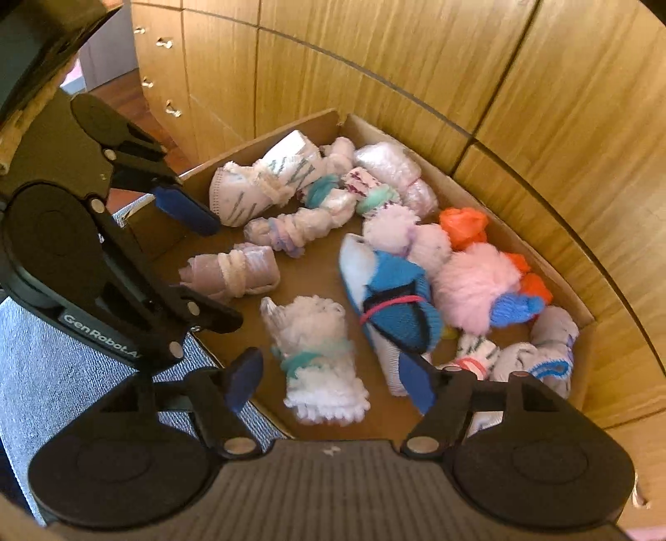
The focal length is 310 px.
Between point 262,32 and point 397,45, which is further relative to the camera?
point 262,32

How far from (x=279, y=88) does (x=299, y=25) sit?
0.103 m

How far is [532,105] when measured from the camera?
0.490 ft

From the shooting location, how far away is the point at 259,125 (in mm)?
428

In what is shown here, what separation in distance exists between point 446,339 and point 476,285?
0.044 metres

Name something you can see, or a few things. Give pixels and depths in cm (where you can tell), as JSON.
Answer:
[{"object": "cardboard box", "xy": [458, 187], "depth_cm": 22.7}, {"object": "teal tie", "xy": [299, 361]}]

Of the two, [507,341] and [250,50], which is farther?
[250,50]

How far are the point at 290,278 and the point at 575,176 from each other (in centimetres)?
20.7

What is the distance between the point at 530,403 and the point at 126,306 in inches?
5.03

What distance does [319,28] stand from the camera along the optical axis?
233 mm

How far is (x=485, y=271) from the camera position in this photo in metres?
0.176

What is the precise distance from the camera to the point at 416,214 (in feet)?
0.753

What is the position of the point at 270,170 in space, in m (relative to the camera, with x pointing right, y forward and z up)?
(-0.041, 0.192, 0.075)

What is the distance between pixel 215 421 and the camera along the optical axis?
0.207ft

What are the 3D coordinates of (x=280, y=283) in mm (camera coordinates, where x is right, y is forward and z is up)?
(-34, 195, 1)

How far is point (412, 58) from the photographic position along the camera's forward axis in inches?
7.63

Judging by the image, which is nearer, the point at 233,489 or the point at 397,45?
the point at 233,489

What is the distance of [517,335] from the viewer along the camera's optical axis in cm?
20.7
